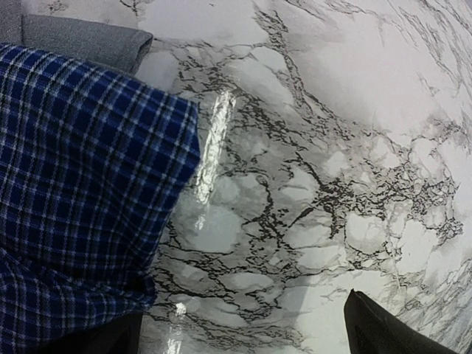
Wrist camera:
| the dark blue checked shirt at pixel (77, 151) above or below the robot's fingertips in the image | Above |
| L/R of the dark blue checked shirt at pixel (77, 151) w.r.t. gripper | Left |
